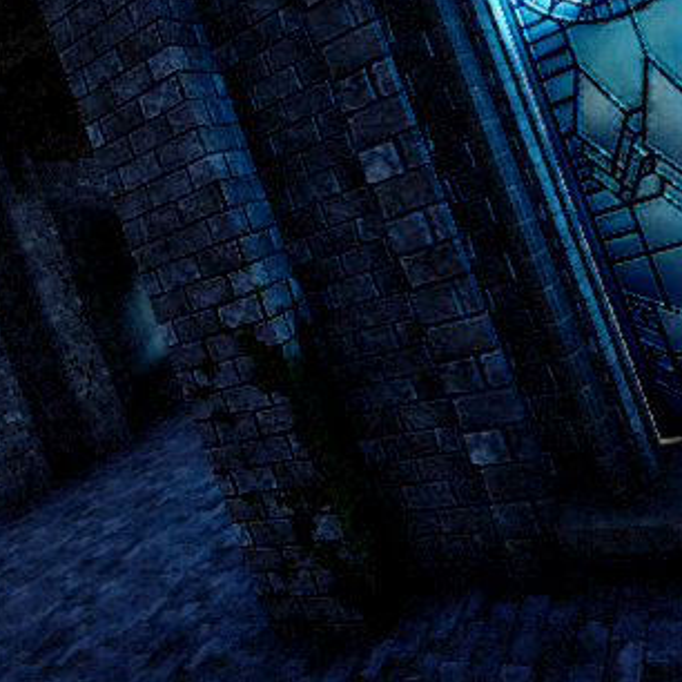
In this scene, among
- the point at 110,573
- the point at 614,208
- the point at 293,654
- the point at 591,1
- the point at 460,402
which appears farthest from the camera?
the point at 110,573

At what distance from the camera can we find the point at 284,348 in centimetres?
478

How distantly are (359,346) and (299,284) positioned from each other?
2.01 feet

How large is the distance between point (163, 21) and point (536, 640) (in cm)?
445

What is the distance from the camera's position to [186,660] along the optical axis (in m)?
5.63

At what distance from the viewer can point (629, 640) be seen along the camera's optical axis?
4375mm

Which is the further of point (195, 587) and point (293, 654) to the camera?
point (195, 587)

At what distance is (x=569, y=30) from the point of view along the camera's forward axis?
4260 mm

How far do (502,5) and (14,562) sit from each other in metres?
8.66

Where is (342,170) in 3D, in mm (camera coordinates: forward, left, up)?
(4714, 7, 1171)

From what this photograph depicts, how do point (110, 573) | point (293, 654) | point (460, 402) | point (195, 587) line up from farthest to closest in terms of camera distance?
1. point (110, 573)
2. point (195, 587)
3. point (293, 654)
4. point (460, 402)

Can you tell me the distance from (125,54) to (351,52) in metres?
1.56

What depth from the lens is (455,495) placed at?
5132 mm

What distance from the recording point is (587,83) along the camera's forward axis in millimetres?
4321

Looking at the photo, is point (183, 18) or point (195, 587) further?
point (195, 587)

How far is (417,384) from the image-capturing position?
499cm

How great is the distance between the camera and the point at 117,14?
176 inches

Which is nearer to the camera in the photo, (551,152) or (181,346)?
(551,152)

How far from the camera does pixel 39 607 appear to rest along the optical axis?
7.54 meters

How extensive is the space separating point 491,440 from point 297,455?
1.26m

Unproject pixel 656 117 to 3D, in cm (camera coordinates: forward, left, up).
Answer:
(425, -181, 134)

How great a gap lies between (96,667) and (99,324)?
9.46 meters

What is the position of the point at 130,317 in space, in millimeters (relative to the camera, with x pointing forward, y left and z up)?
(15820, 4827, 605)
